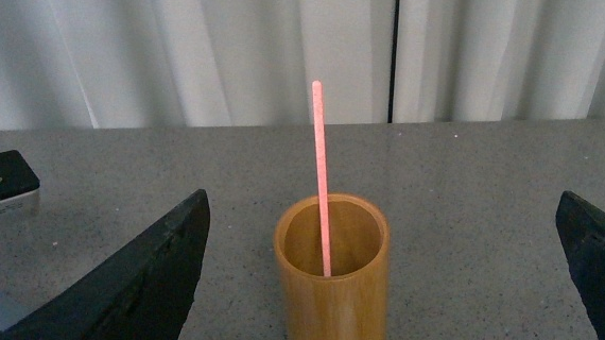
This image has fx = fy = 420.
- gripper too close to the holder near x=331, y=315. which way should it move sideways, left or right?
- Right
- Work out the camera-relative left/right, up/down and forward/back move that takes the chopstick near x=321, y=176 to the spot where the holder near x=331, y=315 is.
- Right 0.3 in; down 3.3 in; back 1.6 in
